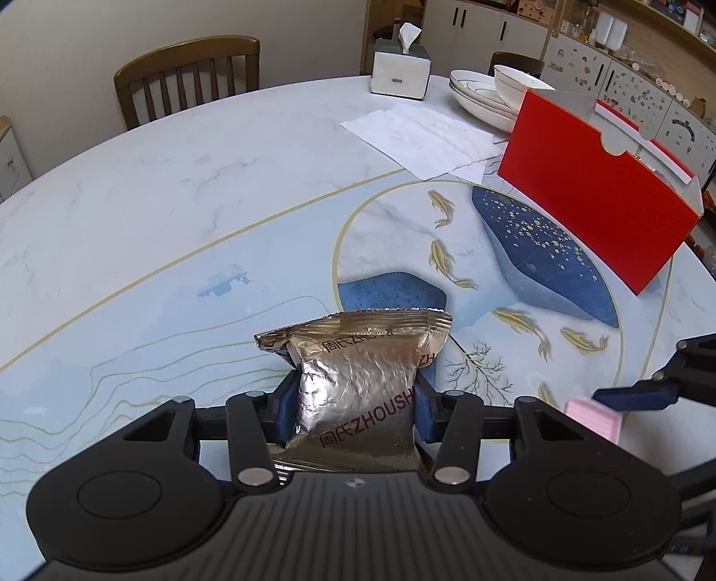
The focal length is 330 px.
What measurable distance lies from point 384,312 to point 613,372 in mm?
192

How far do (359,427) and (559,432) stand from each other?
2.76 inches

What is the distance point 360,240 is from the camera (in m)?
0.245

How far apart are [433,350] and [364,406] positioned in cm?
4.8

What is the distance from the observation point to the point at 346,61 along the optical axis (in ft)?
3.624

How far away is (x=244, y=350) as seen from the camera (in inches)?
7.23

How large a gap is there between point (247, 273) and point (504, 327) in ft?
0.579

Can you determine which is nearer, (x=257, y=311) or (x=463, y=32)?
(x=257, y=311)

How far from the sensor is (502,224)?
0.910 feet

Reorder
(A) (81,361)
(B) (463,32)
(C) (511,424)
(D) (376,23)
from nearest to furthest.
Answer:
(C) (511,424) → (A) (81,361) → (B) (463,32) → (D) (376,23)

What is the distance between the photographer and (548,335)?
8.21 inches

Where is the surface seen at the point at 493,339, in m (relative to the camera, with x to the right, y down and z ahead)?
(0.090, 0.027, 0.202)

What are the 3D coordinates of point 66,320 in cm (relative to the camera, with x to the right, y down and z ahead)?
(-21.1, 1.6, 17.7)

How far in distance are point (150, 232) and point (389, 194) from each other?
0.207 m

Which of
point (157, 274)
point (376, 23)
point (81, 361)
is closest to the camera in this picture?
point (81, 361)

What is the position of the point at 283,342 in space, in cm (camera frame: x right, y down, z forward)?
(-2.9, 1.8, 13.5)

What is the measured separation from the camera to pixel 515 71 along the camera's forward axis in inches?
15.90

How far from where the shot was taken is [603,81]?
1.172 metres

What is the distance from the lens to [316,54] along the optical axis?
1006 millimetres

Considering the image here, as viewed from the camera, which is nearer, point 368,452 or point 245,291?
point 368,452

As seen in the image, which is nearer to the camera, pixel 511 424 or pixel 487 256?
pixel 511 424

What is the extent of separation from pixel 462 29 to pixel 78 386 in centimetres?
261.0

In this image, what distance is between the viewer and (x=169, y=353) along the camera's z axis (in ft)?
0.577
